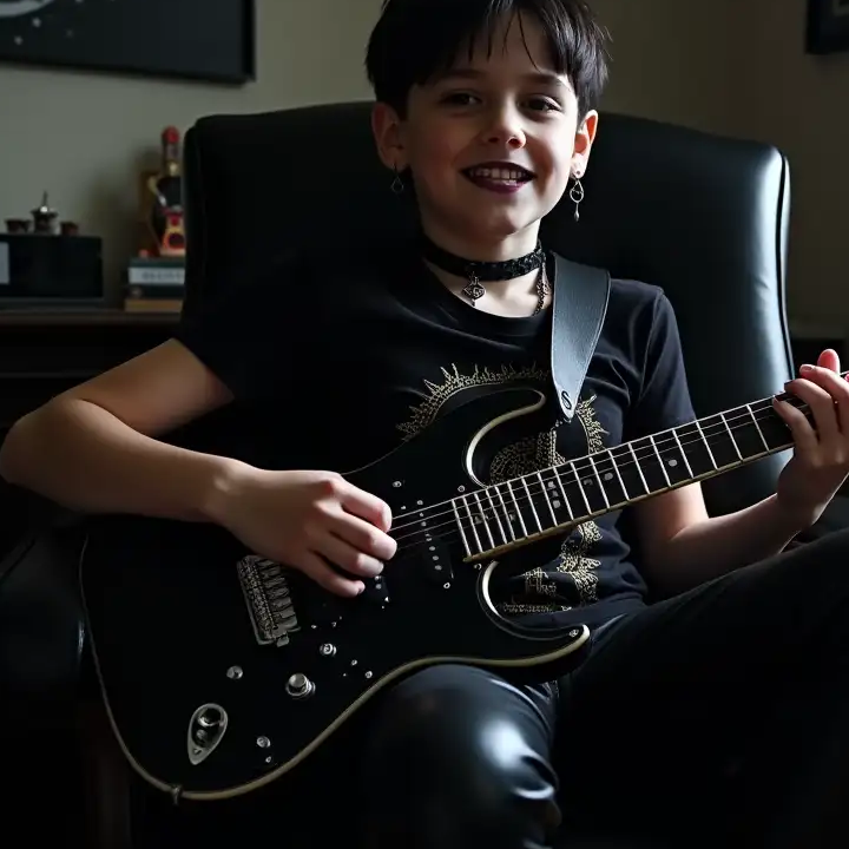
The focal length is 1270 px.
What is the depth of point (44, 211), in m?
1.720
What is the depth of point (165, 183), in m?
1.854
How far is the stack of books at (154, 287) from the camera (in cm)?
178.1
